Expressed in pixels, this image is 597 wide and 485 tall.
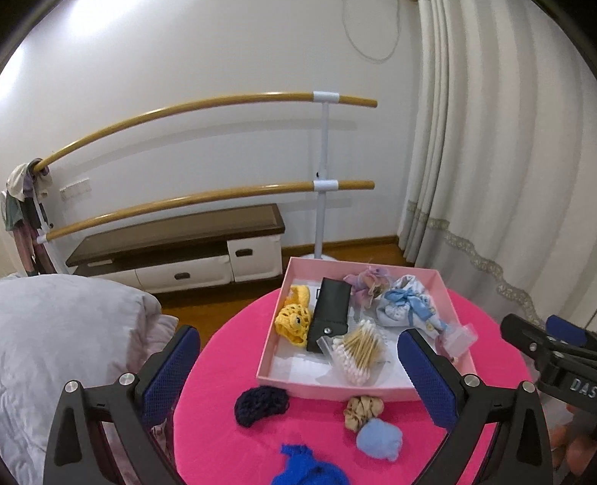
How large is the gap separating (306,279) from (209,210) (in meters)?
1.18

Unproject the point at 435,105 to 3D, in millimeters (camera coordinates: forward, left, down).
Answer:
(1037, -768, -792)

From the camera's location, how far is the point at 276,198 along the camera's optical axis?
1.52 meters

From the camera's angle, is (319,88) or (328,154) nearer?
(319,88)

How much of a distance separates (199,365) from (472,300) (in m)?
1.41

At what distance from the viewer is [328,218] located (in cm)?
168.4

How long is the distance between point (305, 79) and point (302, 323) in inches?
51.70

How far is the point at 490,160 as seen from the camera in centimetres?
84.6

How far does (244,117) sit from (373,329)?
1.28 meters

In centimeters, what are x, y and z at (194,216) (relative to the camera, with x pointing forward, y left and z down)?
(140.9, 65.3, -17.4)

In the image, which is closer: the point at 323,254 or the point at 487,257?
the point at 487,257

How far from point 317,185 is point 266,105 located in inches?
22.15

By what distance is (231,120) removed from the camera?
1.20 meters

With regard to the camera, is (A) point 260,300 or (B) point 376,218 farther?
(B) point 376,218

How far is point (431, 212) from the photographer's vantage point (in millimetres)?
1307

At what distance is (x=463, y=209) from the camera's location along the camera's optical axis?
106.1 cm

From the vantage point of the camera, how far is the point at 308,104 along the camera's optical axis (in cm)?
123.2

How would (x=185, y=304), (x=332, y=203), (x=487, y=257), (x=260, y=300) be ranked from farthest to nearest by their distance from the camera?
(x=332, y=203) → (x=185, y=304) → (x=487, y=257) → (x=260, y=300)

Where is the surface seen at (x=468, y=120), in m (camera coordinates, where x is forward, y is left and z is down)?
(0.896, -0.879, -0.657)

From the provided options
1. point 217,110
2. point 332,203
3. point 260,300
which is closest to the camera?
point 260,300

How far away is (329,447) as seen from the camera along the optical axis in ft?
0.69

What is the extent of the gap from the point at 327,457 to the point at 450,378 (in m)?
0.24

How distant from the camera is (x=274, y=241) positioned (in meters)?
1.33
